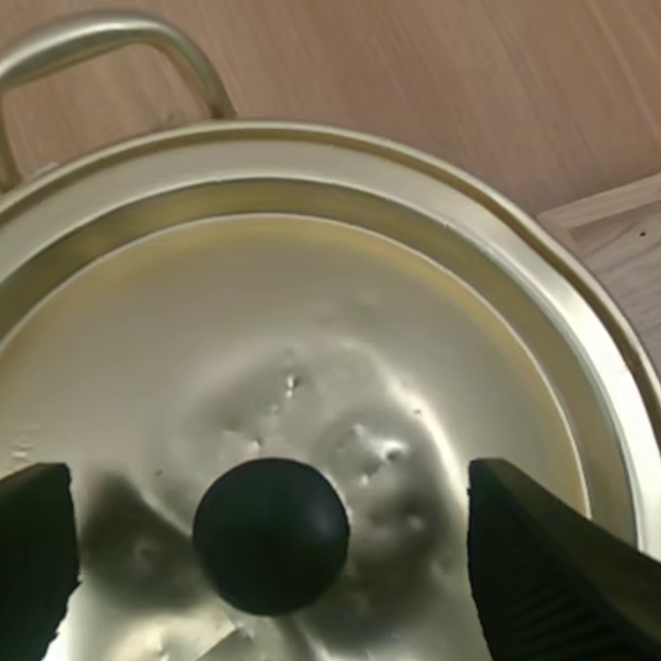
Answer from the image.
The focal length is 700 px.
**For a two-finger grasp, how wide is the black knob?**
The black knob: about 2.4 centimetres.

